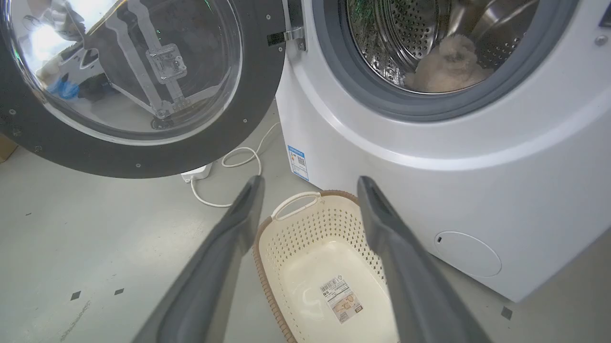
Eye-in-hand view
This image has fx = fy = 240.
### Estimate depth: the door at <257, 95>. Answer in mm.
450 millimetres

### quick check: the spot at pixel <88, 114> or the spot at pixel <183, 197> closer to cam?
The spot at pixel <88, 114>

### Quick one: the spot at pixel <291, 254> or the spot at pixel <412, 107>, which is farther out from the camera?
The spot at pixel <291, 254>

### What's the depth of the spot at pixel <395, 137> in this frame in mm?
427 millimetres

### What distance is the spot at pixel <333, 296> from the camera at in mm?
487 millimetres

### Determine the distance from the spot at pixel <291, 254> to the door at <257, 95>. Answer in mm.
364 millimetres

